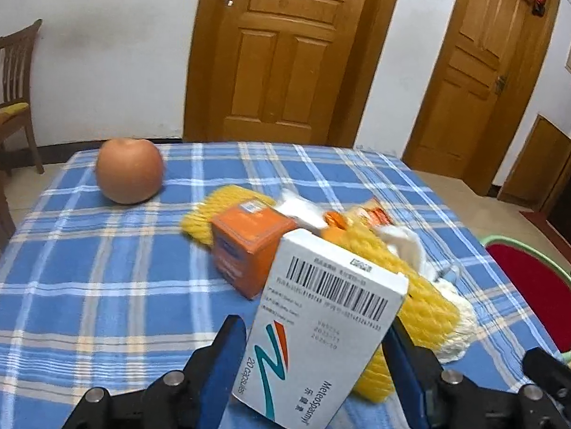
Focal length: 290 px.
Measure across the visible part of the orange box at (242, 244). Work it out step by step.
Physical size ≈ 6.0 cm
Opposite edges: (224, 277), (265, 203)
Apparent size = sqrt((265 - 224)^2 + (277 - 203)^2) = 85 px
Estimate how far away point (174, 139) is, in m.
1.361
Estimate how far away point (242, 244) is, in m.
0.173
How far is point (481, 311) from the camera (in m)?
0.244
